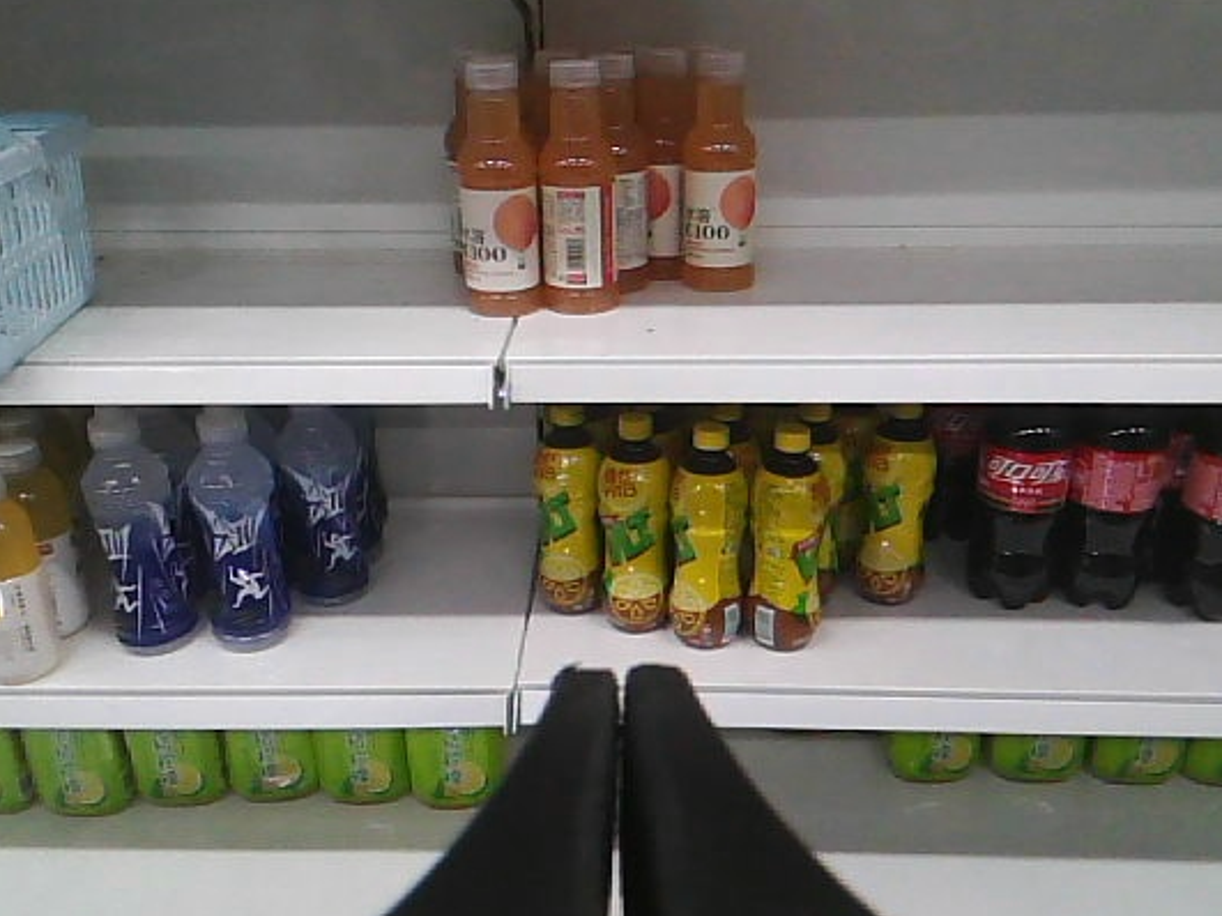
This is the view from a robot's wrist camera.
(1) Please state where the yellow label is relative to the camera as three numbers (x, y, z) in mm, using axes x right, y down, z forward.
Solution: (146, 35, 949)
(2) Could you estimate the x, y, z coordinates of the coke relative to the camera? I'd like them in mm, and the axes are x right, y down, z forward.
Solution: (359, -7, 1002)
